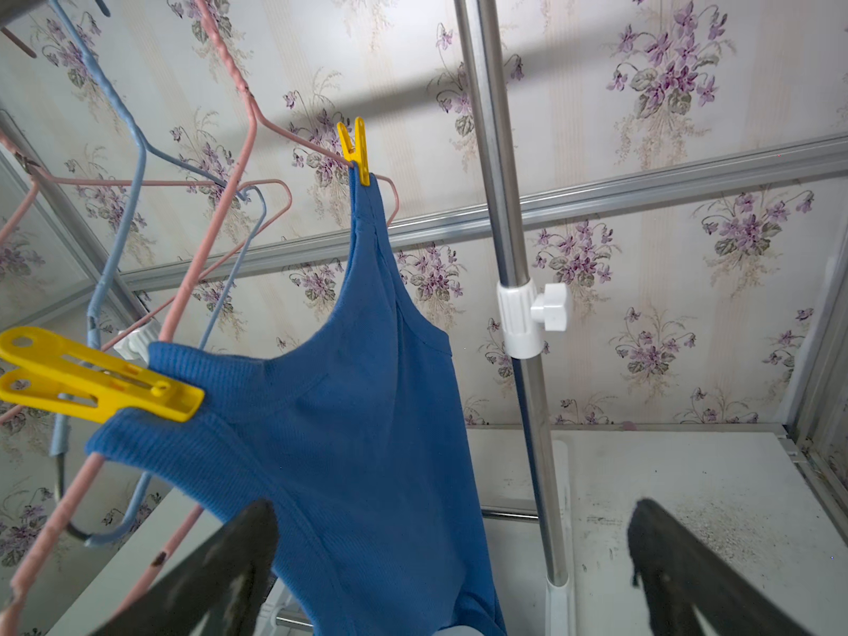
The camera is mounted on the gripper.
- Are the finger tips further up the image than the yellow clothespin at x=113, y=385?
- No.
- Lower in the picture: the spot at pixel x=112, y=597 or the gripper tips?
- The spot at pixel x=112, y=597.
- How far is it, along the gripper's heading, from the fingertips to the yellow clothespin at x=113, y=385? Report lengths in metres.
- About 0.033 m.
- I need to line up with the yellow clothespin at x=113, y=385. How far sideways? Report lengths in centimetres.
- Left: 11.3 cm.
